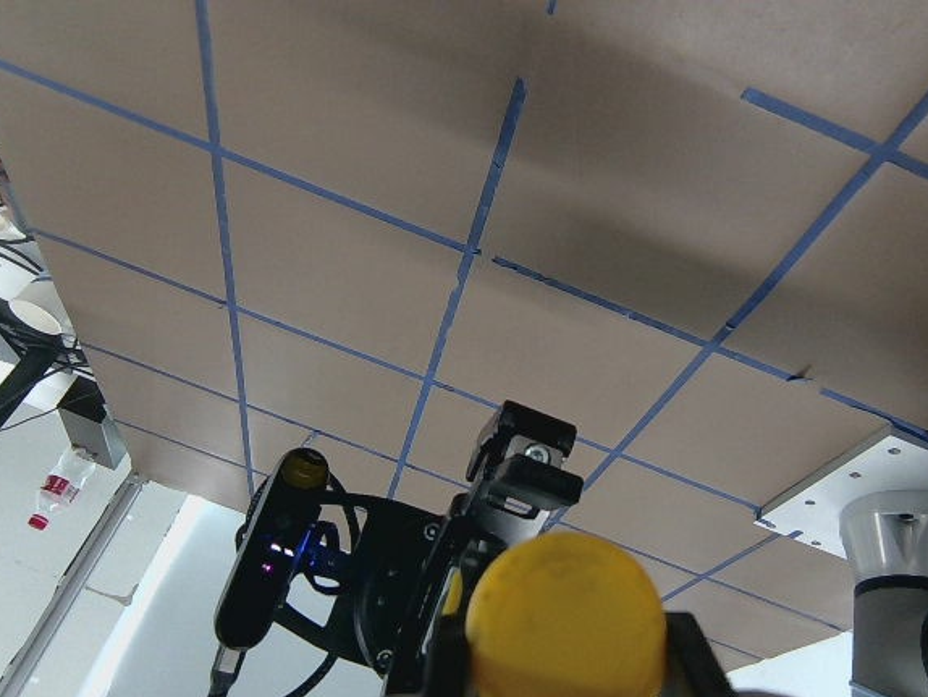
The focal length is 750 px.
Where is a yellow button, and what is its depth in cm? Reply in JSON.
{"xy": [565, 615], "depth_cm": 14.1}
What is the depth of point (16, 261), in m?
1.071
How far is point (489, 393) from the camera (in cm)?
86.9
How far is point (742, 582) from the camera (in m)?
1.113
